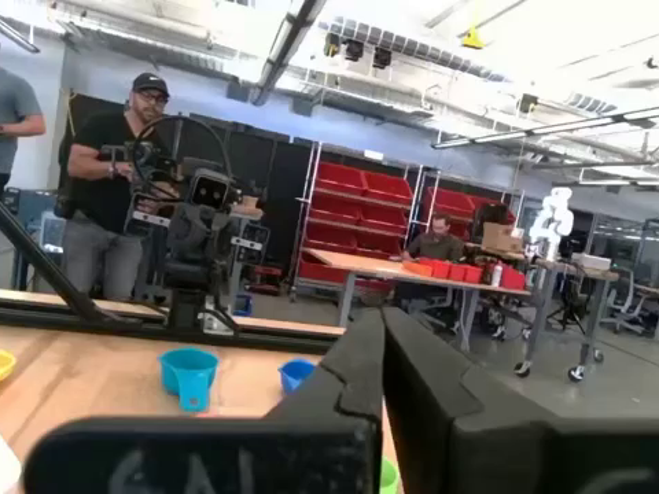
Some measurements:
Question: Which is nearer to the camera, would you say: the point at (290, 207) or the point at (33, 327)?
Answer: the point at (33, 327)

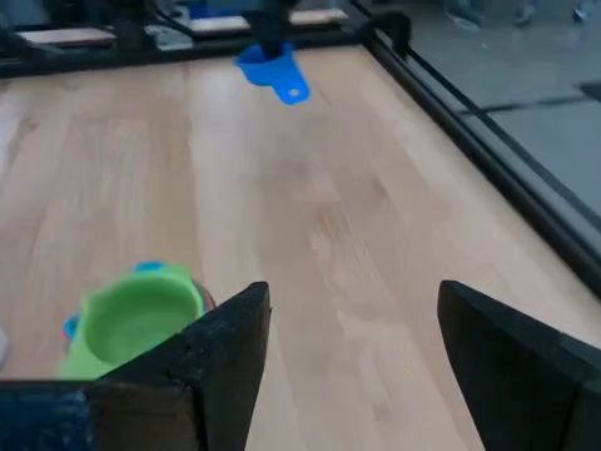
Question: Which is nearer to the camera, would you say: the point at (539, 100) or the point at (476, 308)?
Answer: the point at (476, 308)

